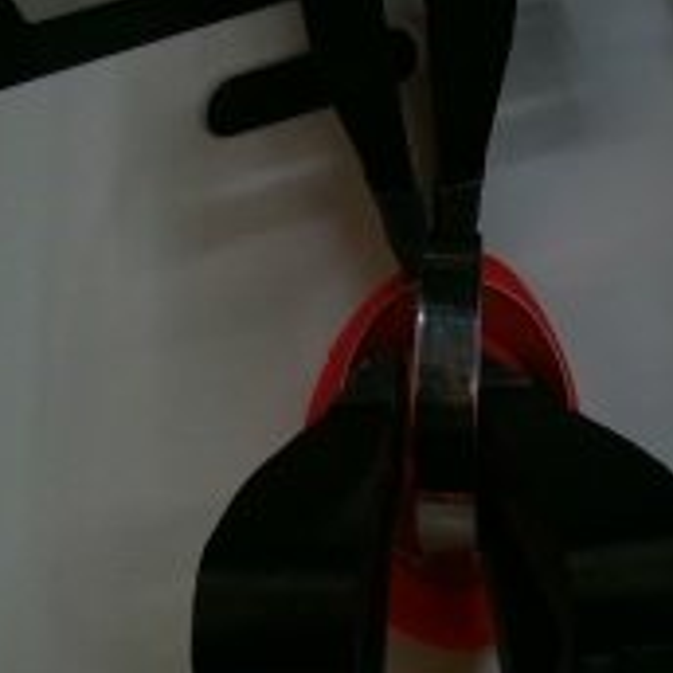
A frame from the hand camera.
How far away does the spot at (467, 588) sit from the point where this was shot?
roughly 14.5 centimetres
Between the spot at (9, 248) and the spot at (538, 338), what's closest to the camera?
the spot at (538, 338)
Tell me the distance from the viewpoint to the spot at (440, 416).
roughly 9.7 centimetres
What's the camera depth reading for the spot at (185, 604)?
roughly 17.2 centimetres
